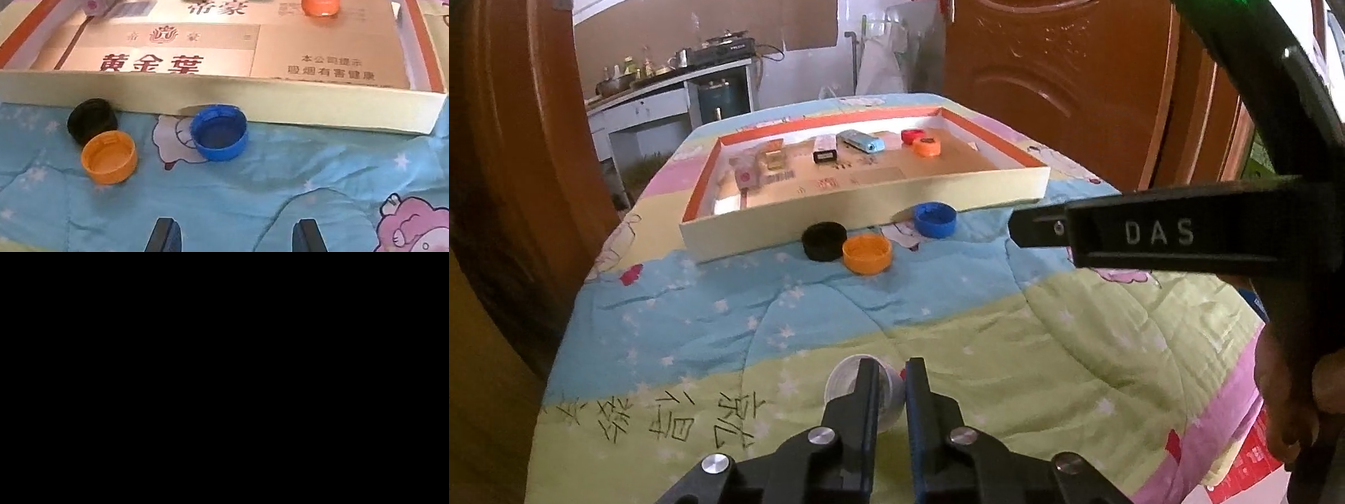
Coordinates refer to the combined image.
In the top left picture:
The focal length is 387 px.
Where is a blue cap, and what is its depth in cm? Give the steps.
Pixel: (219, 131)
Opposite edges: (190, 133), (247, 133)
Span in pixels = 247 − 190 = 57 px
Actual span ≈ 3.1 cm
Distance = focal length × actual span ÷ span in pixels = 387 × 3.1 ÷ 57 = 21.0 cm
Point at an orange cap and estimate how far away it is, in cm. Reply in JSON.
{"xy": [320, 1], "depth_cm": 27.2}
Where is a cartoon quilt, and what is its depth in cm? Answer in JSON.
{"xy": [434, 202], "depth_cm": 17.7}
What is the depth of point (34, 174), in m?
0.208
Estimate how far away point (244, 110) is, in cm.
21.5
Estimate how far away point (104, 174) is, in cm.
19.1
